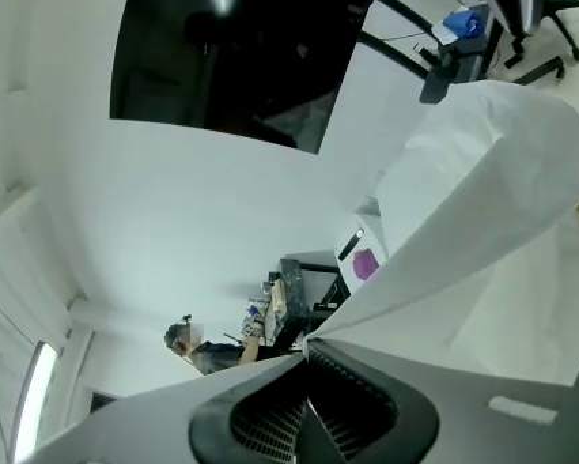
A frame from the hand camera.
Comparing the surface at column 166, row 349 and the surface at column 265, row 193, the more distant object is the surface at column 166, row 349.
Of the surface at column 256, row 158 and the surface at column 156, row 260, the one nearer the lens is the surface at column 256, row 158.
The picture puts the surface at column 256, row 188 at a depth of 3.9 feet.
Between the surface at column 239, row 268 and the surface at column 224, row 212, the lens is nearest to the surface at column 224, row 212.
The surface at column 166, row 349 and the surface at column 156, row 260 sit about 3.7 feet from each other.
